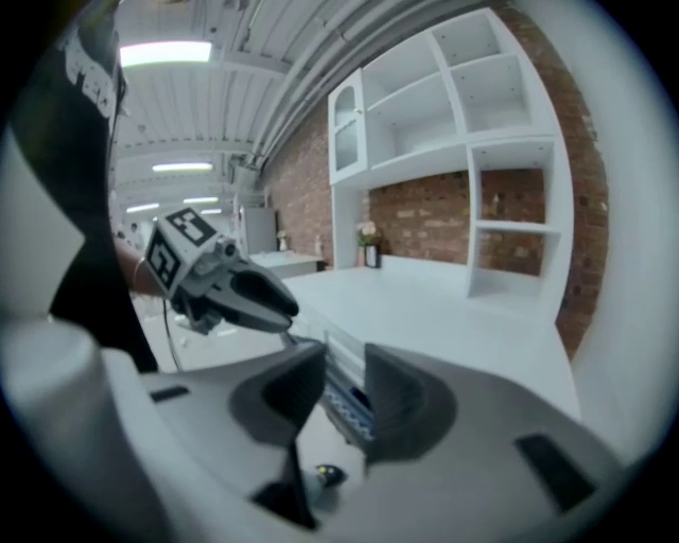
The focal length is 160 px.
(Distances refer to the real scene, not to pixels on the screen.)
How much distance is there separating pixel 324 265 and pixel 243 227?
1849 millimetres

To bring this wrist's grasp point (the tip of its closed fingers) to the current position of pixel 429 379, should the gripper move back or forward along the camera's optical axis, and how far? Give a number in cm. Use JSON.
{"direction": "back", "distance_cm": 5.4}

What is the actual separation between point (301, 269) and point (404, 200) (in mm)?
1074

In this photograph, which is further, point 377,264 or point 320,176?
point 320,176

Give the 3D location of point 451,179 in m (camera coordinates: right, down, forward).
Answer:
(0.538, -0.433, 0.646)

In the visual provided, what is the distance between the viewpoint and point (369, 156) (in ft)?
2.13

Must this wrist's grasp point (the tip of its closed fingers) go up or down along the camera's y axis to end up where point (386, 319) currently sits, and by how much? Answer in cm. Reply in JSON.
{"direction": "down", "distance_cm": 8.6}

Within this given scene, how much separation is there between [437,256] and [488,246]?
26.1cm

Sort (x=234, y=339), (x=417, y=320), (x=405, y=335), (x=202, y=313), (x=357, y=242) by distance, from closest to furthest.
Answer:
1. (x=202, y=313)
2. (x=405, y=335)
3. (x=417, y=320)
4. (x=357, y=242)
5. (x=234, y=339)

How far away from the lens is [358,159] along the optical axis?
2.296 feet

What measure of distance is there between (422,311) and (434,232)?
541 millimetres

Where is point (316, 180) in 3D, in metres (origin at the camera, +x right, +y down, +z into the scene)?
(-0.292, -0.922, 1.575)

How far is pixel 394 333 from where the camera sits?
331 mm

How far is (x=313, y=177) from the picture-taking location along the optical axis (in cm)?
161.1

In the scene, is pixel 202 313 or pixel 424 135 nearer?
pixel 202 313

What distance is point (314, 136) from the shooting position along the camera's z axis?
148.6cm

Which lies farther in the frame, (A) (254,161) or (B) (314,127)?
(A) (254,161)

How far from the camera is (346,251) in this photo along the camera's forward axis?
40.30 inches

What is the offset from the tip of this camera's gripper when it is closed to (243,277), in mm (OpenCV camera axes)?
(-133, -38, 93)

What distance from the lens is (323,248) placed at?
5.427ft

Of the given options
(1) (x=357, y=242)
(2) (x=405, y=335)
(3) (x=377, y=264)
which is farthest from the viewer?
(1) (x=357, y=242)

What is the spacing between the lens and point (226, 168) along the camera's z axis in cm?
322.2

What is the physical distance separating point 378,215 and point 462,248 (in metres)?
0.57

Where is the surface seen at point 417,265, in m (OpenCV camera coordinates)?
(0.390, -0.003, 0.794)

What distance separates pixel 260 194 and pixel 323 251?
8.098 ft

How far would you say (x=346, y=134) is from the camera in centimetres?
72.0

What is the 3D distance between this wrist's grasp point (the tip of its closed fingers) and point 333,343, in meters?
0.35
